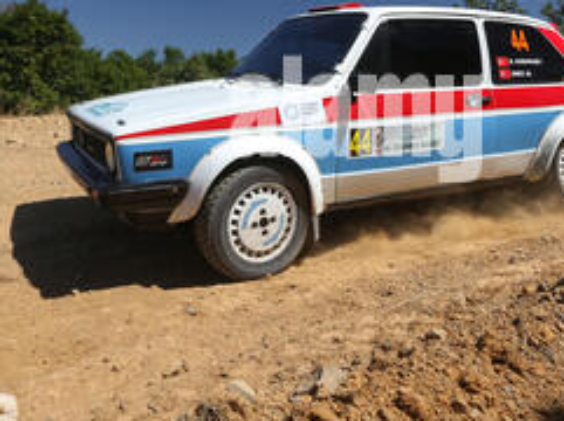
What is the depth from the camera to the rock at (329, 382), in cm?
209.6
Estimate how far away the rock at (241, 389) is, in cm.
221.6
